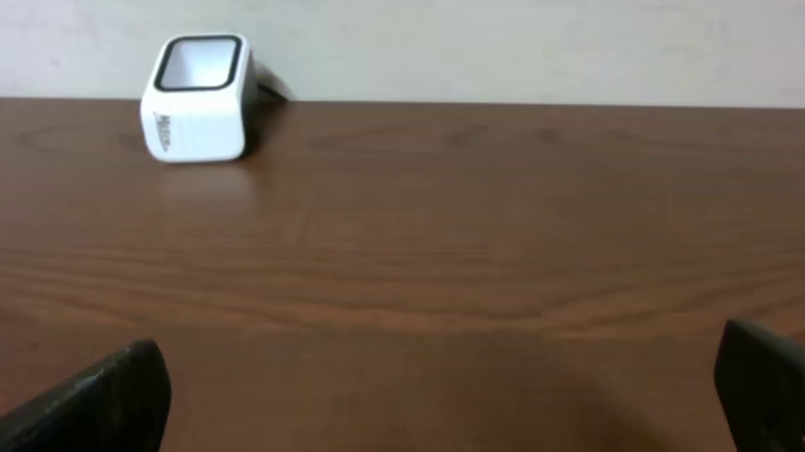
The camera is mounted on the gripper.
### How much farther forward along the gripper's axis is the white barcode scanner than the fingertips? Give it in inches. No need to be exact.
15

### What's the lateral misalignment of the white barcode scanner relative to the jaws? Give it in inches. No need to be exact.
8 to the left

